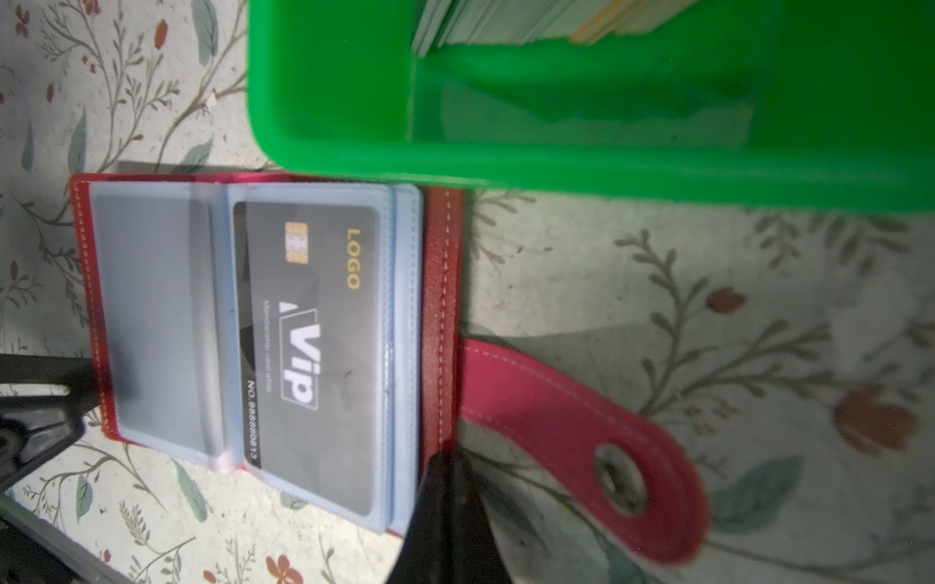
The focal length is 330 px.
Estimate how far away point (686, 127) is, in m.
0.068
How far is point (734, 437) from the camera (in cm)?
7.1
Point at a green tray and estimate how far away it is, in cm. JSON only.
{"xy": [771, 102], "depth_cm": 6.3}
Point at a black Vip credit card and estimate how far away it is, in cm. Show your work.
Pixel: (303, 248)
Edges: (298, 486), (312, 204)
Span in the image = √((312 − 298)² + (486 − 204)²) = 282 px
Physical span ≈ 8.5 cm
Distance from the camera = focal length × physical span / span in the image = 330 × 8.5 / 282 = 9.9 cm
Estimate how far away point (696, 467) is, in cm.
7.5
